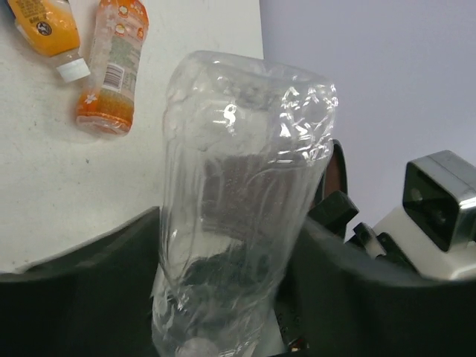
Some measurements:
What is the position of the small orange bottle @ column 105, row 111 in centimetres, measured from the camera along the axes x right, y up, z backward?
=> (-15.1, 8.1, -33.5)
